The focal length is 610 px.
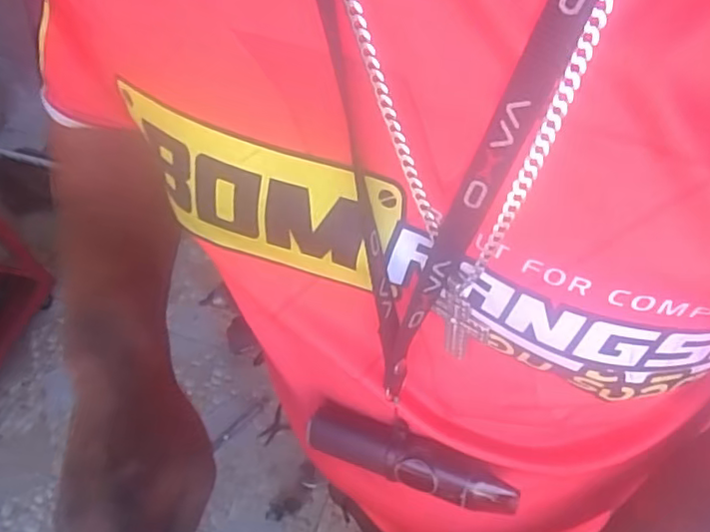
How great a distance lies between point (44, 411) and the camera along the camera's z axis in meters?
1.528

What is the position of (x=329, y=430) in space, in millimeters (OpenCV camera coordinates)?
(-14, 91, 341)

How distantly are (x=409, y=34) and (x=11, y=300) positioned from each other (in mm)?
1650

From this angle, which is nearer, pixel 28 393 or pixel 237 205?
pixel 237 205

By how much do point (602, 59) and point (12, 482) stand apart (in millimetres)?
1604

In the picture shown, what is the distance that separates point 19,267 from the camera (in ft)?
4.994

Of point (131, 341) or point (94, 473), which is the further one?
point (131, 341)

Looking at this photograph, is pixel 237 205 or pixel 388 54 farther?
pixel 237 205

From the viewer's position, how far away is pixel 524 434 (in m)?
0.310

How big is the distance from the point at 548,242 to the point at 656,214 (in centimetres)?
3.8

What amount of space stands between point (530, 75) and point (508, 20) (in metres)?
0.018

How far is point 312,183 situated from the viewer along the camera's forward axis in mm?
254

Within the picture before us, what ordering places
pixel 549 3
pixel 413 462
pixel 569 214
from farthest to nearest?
pixel 413 462 > pixel 569 214 > pixel 549 3

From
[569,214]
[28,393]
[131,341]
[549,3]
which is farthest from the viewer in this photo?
[28,393]

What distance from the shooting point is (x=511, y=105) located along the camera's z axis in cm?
19.6

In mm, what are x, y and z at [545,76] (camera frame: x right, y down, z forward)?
(60, -60, 187)

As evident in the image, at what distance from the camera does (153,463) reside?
31.8cm

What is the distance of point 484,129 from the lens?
0.204 metres

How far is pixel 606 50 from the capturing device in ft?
0.577

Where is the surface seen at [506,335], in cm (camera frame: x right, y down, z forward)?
(6.3, 2.9, 24.9)

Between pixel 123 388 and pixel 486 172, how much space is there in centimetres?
23.7

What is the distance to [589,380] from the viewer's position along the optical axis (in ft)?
0.794

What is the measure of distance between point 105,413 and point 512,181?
0.832 feet
